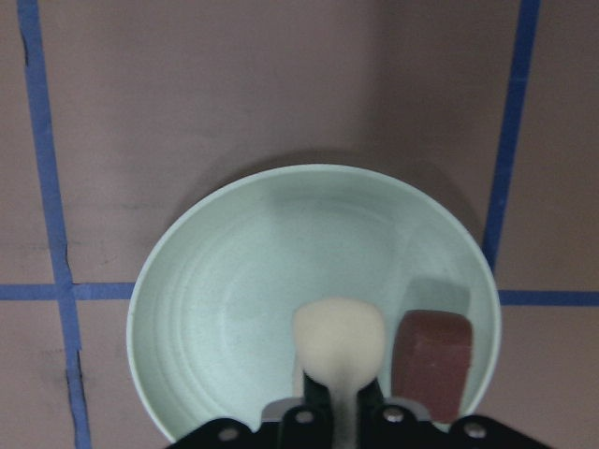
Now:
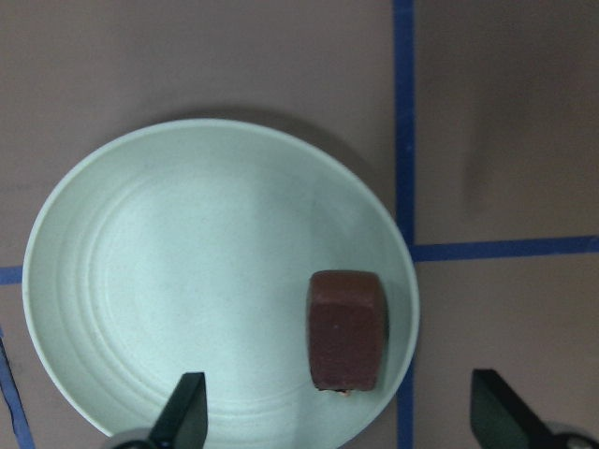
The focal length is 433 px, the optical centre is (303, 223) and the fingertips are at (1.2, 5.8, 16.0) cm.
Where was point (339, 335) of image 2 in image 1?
[433, 373]
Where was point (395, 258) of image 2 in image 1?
[484, 304]
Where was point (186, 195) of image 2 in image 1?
[291, 229]
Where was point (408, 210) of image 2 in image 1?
[492, 258]
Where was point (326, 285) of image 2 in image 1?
[425, 326]
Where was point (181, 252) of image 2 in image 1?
[276, 281]
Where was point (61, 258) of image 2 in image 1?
[163, 280]
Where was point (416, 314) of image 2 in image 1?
[496, 356]
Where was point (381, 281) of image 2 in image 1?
[470, 323]
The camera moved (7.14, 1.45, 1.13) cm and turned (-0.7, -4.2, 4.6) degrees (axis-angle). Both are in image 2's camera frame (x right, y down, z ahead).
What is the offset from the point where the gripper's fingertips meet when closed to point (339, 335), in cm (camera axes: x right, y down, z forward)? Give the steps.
Match in image 1: (433, 373)
Lens distortion: small
Without the rotation = (433, 373) rotated by (0.7, 4.2, -4.6) degrees = (480, 359)
Parallax in x = 480 - 339 = 141 px
Pixels from centre = 480 - 303 = 177 px
Depth = (focal length * move right - pixels from centre * move ahead) / parallax = (433 * 7.14 - 177 * 1.13) / 141 = (3091.62 - 200.01) / 141 = 2891.61 / 141 = 20.5 cm
Right of the camera = (x - centre x) * depth / focal length = (339 - 303) * 20.5 / 433 = 1.7 cm
Down from the camera = (y - centre y) * depth / focal length = (335 - 223) * 20.5 / 433 = 5.3 cm
Offset = (right, down, depth) - fingertips = (1.7, 5.3, 20.5) - (1.2, 5.8, 16.0) = (0.5, -0.5, 4.5) cm
Between the fingers? no
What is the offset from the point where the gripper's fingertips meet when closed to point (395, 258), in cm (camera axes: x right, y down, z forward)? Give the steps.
Match in image 1: (484, 304)
Lens distortion: small
Without the rotation = (484, 304) rotated by (0.7, 4.2, -4.6) degrees = (528, 285)
Parallax in x = 528 - 395 = 133 px
Pixels from centre = 528 - 303 = 225 px
Depth = (focal length * move right - pixels from centre * move ahead) / parallax = (433 * 7.14 - 225 * 1.13) / 133 = (3091.62 - 254.25) / 133 = 2837.37 / 133 = 21.3 cm
Right of the camera = (x - centre x) * depth / focal length = (395 - 303) * 21.3 / 433 = 4.5 cm
Down from the camera = (y - centre y) * depth / focal length = (258 - 223) * 21.3 / 433 = 1.7 cm
Offset = (right, down, depth) - fingertips = (4.5, 1.7, 21.3) - (1.2, 5.8, 16.0) = (3.3, -4.1, 5.3) cm
Between the fingers? no
